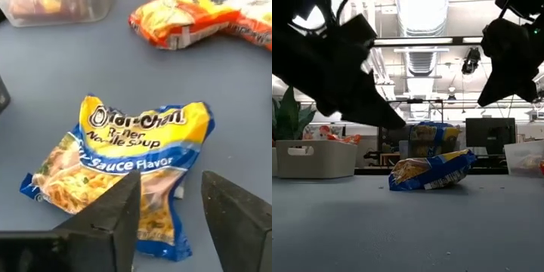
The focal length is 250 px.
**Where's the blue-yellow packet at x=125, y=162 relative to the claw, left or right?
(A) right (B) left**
(B) left

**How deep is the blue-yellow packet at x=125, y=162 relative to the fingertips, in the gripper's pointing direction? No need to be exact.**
6 cm

